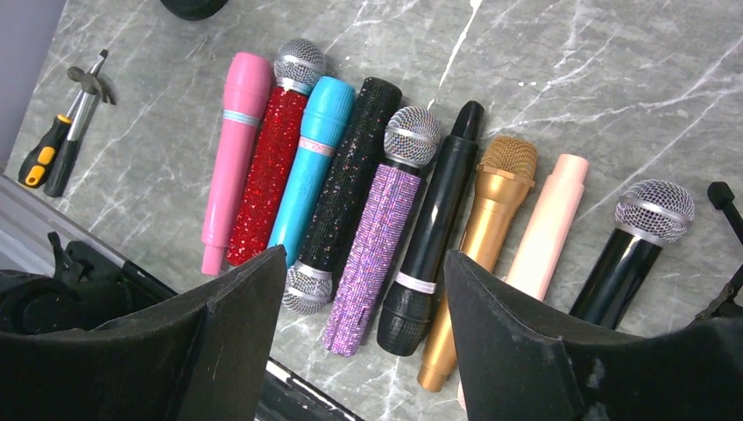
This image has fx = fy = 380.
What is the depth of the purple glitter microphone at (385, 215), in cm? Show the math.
Real size ≈ 23.8 cm
Edge pixels: (339, 355), (421, 107)
Size in the image = sqrt((421 - 339)^2 + (355 - 107)^2) = 261 px
Depth = focal length * real size / size in the image = 380 * 23.8 / 261 = 34.7 cm
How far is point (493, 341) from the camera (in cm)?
8.6
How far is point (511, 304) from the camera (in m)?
0.089
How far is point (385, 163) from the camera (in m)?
0.348
